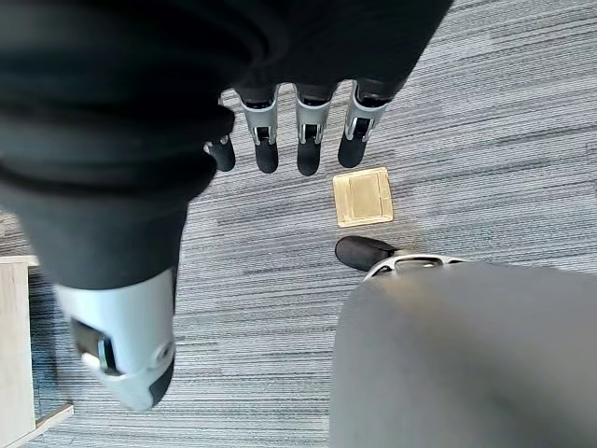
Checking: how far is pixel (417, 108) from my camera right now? 559 mm
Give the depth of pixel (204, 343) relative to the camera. 651 mm
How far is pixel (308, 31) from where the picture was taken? 66 mm
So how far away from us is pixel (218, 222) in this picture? 640 mm
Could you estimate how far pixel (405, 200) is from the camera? 560 mm
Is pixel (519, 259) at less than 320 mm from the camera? no
